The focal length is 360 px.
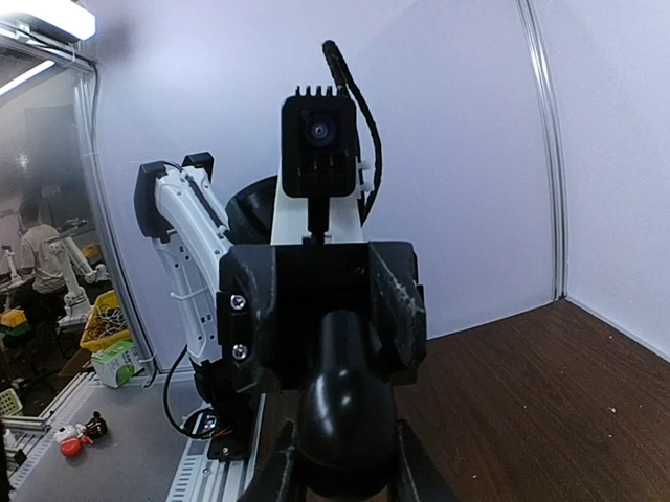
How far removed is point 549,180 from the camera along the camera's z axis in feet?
2.410

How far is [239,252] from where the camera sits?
14.4 centimetres

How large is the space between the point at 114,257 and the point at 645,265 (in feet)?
3.525

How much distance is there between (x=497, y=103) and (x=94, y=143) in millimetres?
877

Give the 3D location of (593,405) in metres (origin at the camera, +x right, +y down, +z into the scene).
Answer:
(0.377, 0.233, 0.400)

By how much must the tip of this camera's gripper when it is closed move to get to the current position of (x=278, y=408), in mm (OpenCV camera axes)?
(-109, 227, 486)

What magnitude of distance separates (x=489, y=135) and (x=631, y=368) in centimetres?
54.8

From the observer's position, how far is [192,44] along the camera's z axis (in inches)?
23.18

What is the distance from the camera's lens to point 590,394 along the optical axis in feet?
1.388

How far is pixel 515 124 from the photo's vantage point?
69.9 cm

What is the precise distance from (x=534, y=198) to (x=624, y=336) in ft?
1.237

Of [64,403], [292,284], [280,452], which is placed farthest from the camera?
[64,403]

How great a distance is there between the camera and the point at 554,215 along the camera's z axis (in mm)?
750

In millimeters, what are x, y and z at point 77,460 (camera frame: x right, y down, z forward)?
(-475, 384, 439)

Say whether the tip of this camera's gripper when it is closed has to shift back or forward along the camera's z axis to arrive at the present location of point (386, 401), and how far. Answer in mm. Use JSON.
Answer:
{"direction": "back", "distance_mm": 18}

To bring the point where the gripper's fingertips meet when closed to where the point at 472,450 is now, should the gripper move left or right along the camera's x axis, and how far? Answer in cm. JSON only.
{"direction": "right", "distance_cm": 17.7}

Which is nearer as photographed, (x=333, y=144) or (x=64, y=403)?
(x=333, y=144)

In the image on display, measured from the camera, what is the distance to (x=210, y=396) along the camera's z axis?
495mm

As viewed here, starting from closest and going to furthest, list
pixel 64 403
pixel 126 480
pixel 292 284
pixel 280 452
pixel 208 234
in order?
pixel 280 452, pixel 292 284, pixel 208 234, pixel 126 480, pixel 64 403

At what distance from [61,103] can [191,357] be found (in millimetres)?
646

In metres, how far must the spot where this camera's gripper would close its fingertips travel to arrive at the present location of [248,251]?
0.086

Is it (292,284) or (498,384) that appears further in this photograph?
(498,384)

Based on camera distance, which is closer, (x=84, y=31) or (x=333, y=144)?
(x=333, y=144)

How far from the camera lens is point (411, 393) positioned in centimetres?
55.4

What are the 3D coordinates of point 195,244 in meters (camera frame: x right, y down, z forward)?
(-0.146, -0.005, 0.339)

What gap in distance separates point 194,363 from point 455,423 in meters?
0.402

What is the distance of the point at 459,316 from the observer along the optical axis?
0.787m
